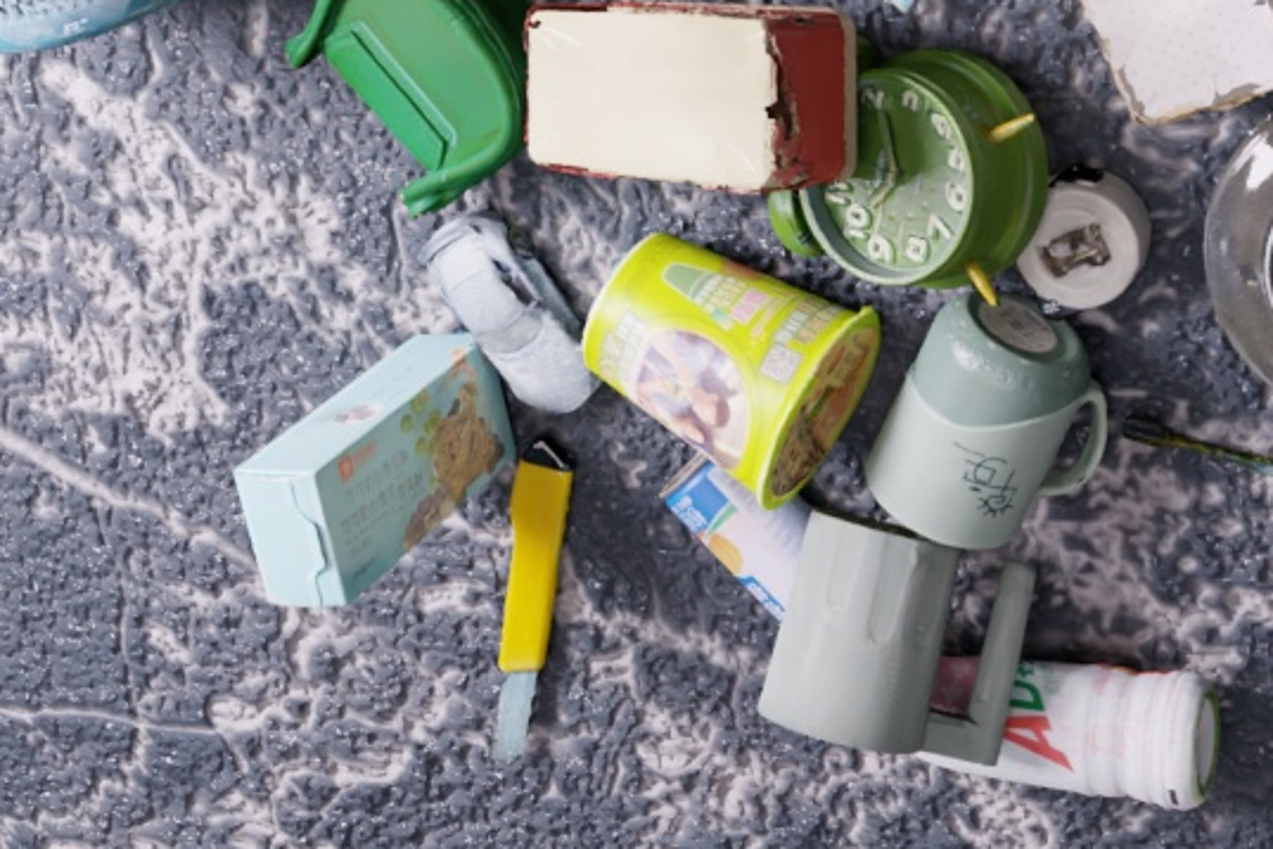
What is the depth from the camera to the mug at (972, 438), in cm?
107.1
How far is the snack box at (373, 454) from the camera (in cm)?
112.9
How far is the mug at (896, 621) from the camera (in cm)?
108.1
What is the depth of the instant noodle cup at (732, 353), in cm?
109.2
